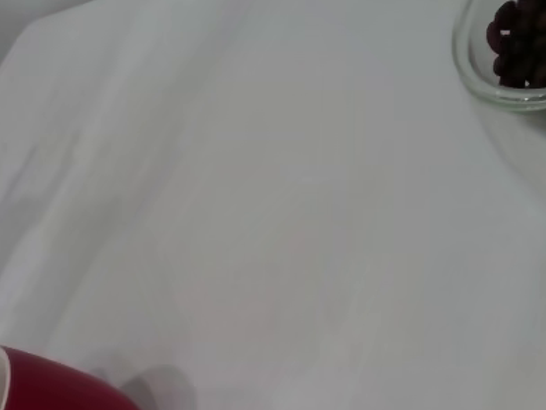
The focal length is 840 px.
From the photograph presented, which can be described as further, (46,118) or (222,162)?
(46,118)

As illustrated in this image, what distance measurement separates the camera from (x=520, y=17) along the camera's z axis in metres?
0.282

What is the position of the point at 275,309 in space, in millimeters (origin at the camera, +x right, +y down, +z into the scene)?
(1, 48, 385)

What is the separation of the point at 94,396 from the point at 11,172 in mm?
383

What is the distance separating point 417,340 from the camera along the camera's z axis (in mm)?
320

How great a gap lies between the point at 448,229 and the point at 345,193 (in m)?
0.067

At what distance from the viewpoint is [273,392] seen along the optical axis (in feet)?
1.170

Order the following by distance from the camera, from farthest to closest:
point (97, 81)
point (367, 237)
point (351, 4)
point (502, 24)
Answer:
point (97, 81)
point (351, 4)
point (367, 237)
point (502, 24)

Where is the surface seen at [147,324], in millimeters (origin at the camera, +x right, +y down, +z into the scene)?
(-68, 65, 448)

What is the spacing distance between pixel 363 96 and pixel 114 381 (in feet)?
0.650

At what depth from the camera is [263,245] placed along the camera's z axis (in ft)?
1.363

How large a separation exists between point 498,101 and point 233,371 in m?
0.189

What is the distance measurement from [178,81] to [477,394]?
352 mm

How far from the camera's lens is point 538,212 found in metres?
0.315

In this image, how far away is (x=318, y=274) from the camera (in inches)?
14.88

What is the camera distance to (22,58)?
85.2 cm

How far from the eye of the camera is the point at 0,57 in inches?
41.53

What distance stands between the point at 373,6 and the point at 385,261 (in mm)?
170

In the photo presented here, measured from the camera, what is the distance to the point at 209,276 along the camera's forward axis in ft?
1.421

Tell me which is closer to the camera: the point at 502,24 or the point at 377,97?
the point at 502,24

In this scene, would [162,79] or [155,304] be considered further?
[162,79]

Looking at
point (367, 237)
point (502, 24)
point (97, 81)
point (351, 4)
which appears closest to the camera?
point (502, 24)

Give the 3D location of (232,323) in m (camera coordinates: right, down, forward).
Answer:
(-0.020, 0.057, 0.400)
